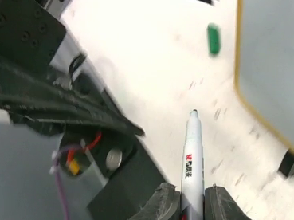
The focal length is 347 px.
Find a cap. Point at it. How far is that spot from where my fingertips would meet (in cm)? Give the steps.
Where the fingertips would meet: at (192, 190), depth ≈ 14.9 cm
Cap: at (213, 39), depth ≈ 45.8 cm
Ahead = object depth − fingertip depth = 45.8 − 14.9 = 30.9 cm
Right of the fingertips ≈ 2.3 cm
Down from the fingertips ≈ -16.1 cm
Distance = √(ahead² + right² + down²) = √(30.9² + 2.3² + (-16.1)²) = 34.9 cm
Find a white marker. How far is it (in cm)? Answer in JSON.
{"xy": [192, 157], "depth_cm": 16.3}
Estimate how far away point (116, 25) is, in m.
0.58
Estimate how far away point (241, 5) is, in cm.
31.3
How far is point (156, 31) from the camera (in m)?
0.53
